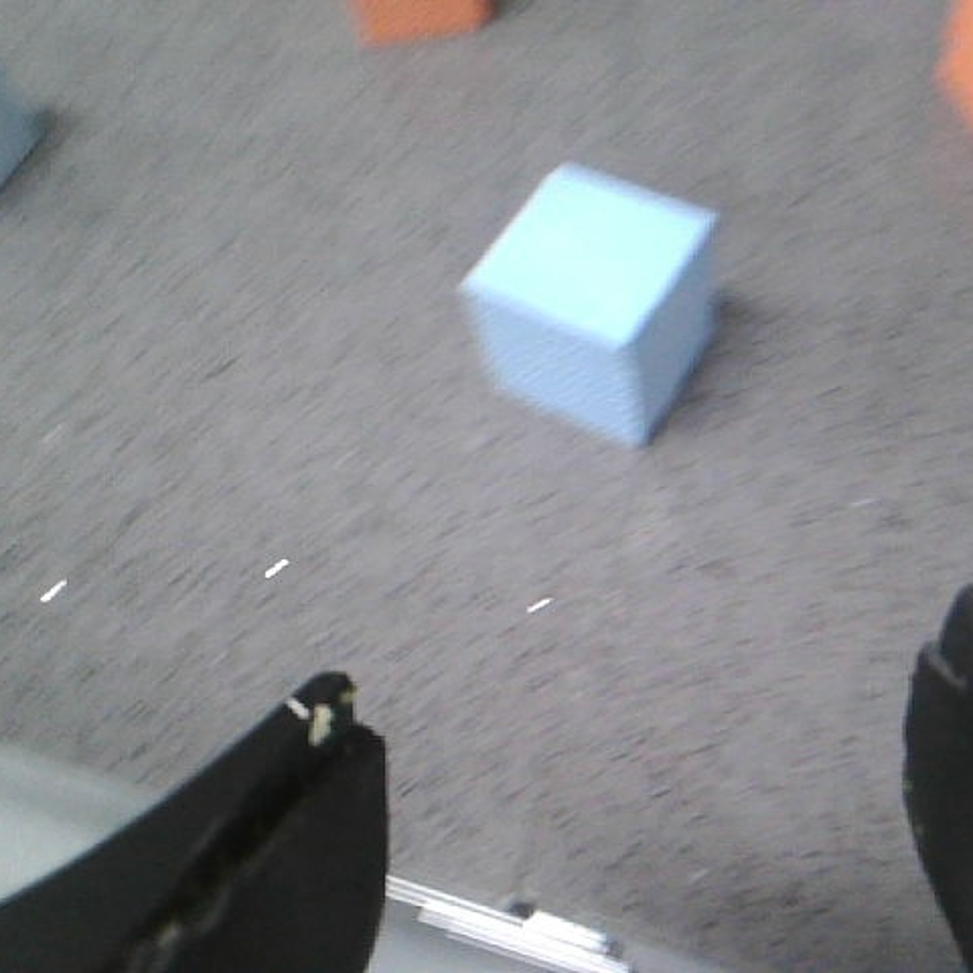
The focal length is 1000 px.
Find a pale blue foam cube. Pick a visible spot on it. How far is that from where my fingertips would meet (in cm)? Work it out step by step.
Where the fingertips would meet: at (641, 736), depth ≈ 11.7 cm
Pale blue foam cube: at (588, 298), depth ≈ 31.4 cm
Forward = object depth − fingertip depth = 31.4 − 11.7 = 19.7 cm
Right of the fingertips ≈ -1.2 cm
Down from the fingertips ≈ -8.3 cm
Straight-line distance = √(forward² + right² + down²) = √(19.7² + (-1.2)² + (-8.3)²) = 21.4 cm
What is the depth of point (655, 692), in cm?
30.3
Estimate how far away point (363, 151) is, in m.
0.43
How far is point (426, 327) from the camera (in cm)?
38.1
